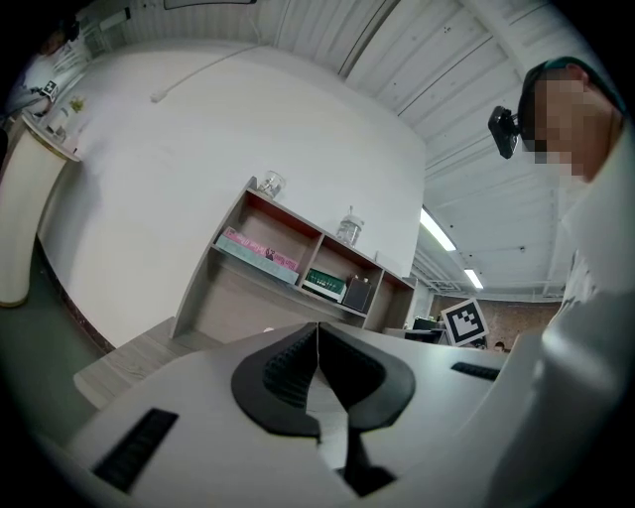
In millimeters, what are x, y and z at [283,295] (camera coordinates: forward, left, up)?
(585, 141, -177)

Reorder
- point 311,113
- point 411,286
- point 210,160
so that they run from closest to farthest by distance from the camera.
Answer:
point 210,160, point 411,286, point 311,113

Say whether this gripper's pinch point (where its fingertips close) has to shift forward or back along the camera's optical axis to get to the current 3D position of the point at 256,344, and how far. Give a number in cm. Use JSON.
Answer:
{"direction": "back", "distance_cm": 3.7}

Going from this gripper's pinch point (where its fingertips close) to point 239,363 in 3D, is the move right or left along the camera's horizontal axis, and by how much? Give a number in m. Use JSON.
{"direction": "left", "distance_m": 0.044}

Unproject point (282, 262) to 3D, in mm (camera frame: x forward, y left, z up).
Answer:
(439, 107, -32)

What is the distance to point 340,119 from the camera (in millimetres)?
807

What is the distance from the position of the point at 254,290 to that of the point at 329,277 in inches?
11.73

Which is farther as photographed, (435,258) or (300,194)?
(435,258)

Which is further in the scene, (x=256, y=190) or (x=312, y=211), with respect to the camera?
(x=312, y=211)

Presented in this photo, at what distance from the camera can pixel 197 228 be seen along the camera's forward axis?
0.49 metres

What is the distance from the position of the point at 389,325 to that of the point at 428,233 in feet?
9.14

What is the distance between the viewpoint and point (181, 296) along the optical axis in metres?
0.44

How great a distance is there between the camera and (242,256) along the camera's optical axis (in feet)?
1.27

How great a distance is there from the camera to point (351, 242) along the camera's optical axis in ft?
1.99

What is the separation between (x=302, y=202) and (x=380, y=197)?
49.0 cm

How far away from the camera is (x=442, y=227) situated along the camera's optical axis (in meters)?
1.78

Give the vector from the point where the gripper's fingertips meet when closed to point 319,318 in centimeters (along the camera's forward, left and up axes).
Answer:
(52.1, -0.1, -24.7)

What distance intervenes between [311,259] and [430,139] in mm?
1911

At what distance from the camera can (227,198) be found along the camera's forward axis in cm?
53.8

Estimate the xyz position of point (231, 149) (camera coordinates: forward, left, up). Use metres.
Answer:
(0.554, 0.398, 0.473)

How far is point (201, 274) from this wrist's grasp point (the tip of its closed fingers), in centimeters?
49.3

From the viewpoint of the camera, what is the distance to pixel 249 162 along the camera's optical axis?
0.58 m

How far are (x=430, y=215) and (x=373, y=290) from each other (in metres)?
1.75

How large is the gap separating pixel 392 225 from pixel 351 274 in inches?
16.28

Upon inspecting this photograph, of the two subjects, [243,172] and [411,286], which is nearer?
[243,172]

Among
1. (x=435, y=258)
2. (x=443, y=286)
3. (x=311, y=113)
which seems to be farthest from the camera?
(x=443, y=286)

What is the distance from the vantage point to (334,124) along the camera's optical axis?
781 mm
